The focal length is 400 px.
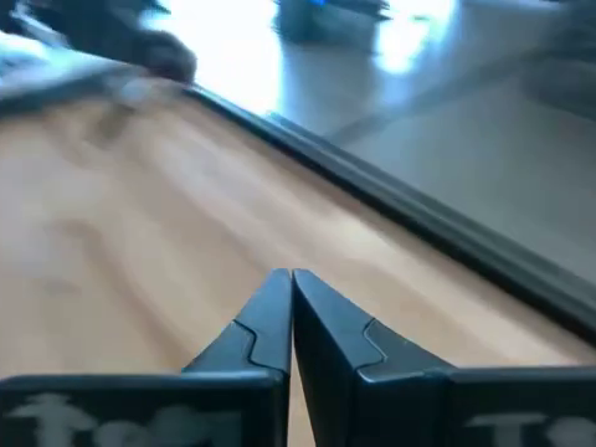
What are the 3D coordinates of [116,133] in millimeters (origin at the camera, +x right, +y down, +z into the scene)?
(-235, -117, 500)

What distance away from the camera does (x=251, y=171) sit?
445mm

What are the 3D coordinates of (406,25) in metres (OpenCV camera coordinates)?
(0.943, -1.737, 3.611)

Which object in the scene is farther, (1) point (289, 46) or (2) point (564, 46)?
(1) point (289, 46)

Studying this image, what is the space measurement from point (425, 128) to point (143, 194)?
216.8cm

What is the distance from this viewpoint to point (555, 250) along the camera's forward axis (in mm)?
1614

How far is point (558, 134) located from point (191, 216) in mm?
2491

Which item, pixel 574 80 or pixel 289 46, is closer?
pixel 574 80

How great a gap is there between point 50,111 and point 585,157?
2.40 metres

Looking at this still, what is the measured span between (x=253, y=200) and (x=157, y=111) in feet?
0.81

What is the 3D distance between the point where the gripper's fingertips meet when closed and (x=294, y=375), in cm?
18.0

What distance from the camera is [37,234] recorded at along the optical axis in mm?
355

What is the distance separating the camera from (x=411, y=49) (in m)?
3.30

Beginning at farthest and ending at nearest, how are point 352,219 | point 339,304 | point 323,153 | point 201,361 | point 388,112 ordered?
point 388,112, point 323,153, point 352,219, point 339,304, point 201,361

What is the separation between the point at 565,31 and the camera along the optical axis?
267.8 centimetres

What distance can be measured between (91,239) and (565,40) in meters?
3.25

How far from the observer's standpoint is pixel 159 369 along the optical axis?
26.5 cm

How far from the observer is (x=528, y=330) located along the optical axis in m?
0.31

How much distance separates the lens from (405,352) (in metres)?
0.07

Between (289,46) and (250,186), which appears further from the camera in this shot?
(289,46)

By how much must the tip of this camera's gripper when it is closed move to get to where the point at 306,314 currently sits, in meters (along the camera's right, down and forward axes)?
(0.002, 0.002, -0.023)

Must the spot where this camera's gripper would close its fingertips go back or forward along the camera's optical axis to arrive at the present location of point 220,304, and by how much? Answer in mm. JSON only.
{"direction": "forward", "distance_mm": 199}

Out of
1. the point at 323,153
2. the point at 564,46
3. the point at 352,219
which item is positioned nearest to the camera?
the point at 352,219

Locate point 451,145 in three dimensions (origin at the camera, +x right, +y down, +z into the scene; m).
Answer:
(0.792, -0.405, 2.181)

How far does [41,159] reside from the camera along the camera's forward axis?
449 mm

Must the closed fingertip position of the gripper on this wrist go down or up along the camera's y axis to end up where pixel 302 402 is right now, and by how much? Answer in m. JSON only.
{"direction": "down", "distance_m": 0.096}

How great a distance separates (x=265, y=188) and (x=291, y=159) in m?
0.06
